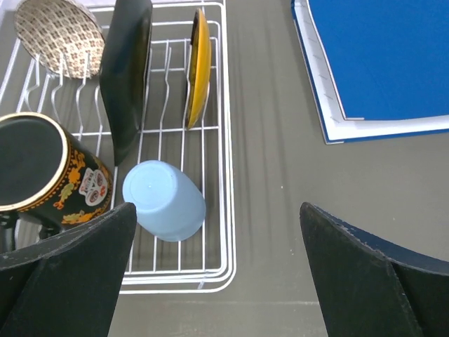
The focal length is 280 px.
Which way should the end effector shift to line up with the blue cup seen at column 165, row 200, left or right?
left
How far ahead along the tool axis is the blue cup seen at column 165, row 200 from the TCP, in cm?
about 5.9 centimetres
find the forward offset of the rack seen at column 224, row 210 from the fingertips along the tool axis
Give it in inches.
about 4.5 inches
